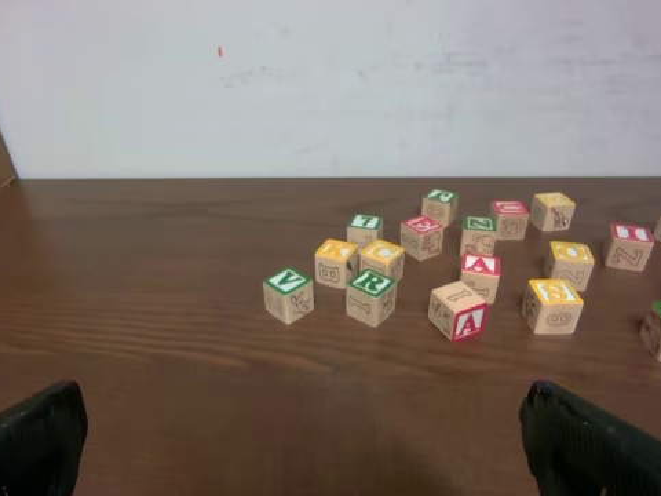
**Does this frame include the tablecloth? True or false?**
False.

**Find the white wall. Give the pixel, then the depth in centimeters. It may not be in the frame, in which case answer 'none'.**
(336, 83), 56.2 cm

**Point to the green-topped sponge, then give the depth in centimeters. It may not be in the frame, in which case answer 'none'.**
none

